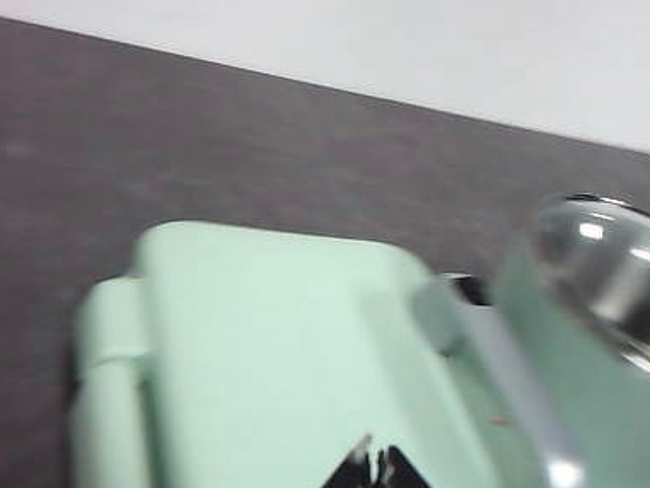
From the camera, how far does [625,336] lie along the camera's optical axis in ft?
1.134

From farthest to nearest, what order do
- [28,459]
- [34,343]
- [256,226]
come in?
1. [256,226]
2. [34,343]
3. [28,459]

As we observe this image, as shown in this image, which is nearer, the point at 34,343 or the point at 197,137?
the point at 34,343

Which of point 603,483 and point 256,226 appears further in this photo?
point 256,226

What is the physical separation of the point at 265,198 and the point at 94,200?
13.1cm

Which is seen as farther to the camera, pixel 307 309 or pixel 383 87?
pixel 383 87

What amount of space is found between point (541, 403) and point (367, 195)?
367 millimetres

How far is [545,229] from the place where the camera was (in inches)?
16.16

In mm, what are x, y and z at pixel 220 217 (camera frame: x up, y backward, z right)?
(19, -568, -75)

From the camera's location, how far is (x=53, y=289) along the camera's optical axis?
45.7 cm

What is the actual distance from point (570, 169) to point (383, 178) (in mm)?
288

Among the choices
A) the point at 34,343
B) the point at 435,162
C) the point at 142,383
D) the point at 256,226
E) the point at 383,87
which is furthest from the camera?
the point at 383,87

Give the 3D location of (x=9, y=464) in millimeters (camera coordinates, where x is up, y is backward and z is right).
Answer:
(-101, -361, -144)

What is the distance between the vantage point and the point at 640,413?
35.5 centimetres

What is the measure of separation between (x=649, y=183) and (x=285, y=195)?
1.736ft

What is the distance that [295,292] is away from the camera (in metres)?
0.385

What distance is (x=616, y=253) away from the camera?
425 mm

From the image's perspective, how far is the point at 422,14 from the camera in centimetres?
79.2

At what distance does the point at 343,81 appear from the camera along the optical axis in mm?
820

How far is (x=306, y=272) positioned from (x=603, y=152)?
0.671 metres

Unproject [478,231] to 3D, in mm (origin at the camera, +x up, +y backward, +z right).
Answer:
(12, -688, 138)

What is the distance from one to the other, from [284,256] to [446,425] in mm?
123

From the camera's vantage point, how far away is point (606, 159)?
944 mm
